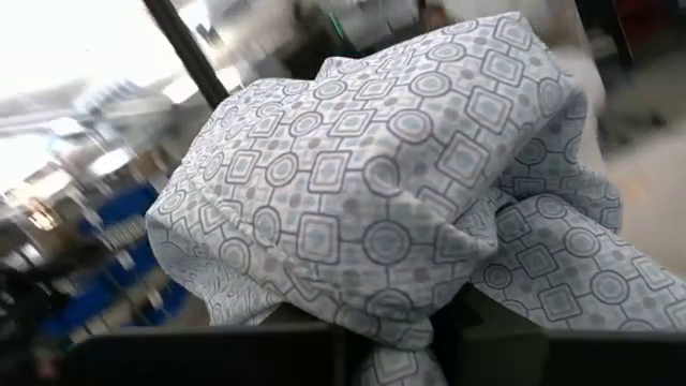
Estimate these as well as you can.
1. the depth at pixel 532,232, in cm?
Close to 10.2 cm.
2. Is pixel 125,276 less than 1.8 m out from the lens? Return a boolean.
False
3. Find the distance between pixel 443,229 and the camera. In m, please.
0.070 m, roughly.
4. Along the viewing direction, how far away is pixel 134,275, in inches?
It's about 130.1 in away.
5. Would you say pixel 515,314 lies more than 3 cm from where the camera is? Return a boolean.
True
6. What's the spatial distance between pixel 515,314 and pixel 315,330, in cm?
About 4.5 cm.
